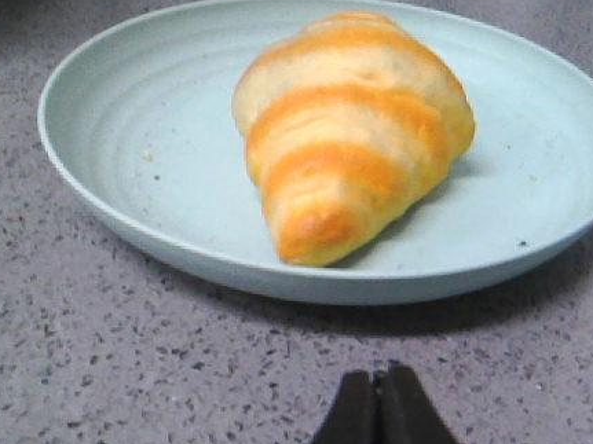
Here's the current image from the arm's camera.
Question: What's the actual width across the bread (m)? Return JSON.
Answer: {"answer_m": 0.075}

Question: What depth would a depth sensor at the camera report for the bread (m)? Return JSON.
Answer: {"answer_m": 0.205}

